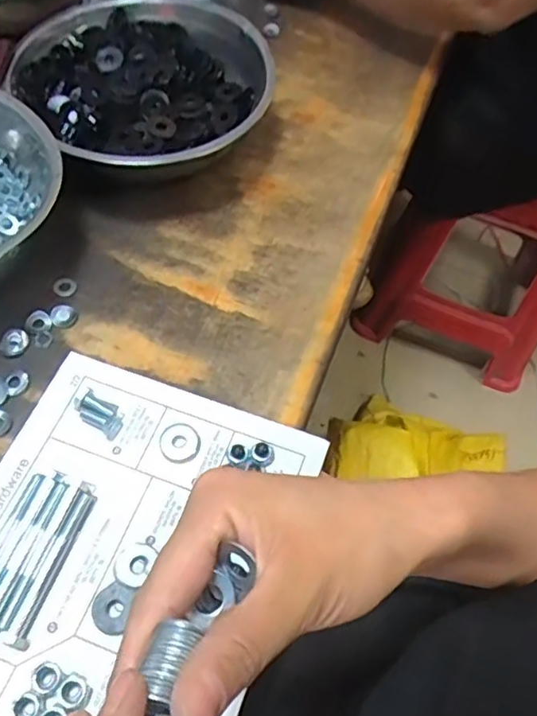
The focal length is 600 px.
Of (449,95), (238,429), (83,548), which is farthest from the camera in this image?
(449,95)

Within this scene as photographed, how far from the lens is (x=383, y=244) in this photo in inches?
48.02

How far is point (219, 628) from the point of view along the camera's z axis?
176mm

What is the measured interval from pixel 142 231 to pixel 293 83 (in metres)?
0.291

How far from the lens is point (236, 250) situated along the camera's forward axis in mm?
569

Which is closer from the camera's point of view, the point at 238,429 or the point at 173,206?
the point at 238,429

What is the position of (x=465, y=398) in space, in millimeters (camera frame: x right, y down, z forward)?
(456, 95, 1392)

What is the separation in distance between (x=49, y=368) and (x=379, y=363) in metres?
1.008

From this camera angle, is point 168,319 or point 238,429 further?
point 168,319

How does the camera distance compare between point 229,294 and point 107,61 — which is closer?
point 229,294

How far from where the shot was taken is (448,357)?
1.416m

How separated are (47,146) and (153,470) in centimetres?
29.9

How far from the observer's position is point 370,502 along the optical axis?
0.722 ft

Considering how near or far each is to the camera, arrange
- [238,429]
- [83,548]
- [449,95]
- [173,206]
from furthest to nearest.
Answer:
[449,95]
[173,206]
[238,429]
[83,548]

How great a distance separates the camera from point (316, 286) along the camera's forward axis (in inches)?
21.74

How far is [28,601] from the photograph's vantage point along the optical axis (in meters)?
0.390

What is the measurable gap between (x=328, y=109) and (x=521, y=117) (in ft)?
1.258

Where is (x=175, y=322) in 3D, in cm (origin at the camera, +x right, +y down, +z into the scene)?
(-8.1, -3.0, 52.3)

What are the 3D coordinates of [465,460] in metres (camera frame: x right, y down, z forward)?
(0.359, 0.187, 1.084)

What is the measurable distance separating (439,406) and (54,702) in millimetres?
1154

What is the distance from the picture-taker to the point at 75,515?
1.378ft

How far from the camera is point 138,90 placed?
0.626 meters

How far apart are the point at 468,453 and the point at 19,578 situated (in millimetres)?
873
